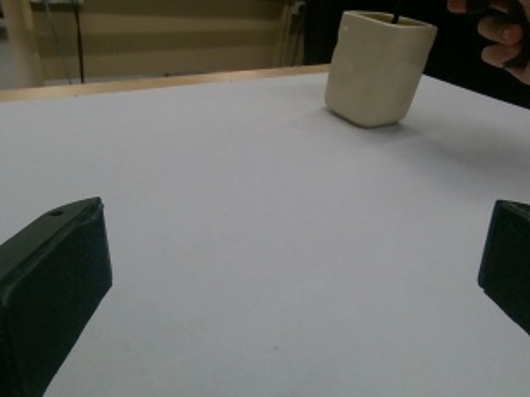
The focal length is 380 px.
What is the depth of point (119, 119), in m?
0.356
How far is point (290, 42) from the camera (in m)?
1.942
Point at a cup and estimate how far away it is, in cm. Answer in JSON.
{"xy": [377, 69], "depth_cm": 38.2}
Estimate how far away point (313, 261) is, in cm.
22.9
